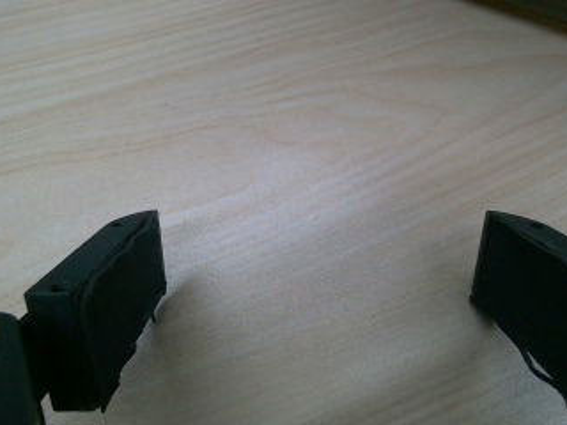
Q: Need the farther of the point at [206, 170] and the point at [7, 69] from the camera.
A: point at [7, 69]
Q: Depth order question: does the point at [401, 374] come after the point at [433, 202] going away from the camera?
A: No.
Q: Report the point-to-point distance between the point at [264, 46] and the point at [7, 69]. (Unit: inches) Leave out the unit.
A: 4.0
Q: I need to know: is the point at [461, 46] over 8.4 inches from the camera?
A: No.
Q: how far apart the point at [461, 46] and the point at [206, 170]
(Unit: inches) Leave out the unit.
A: 4.2
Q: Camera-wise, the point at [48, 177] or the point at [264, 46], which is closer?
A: point at [48, 177]
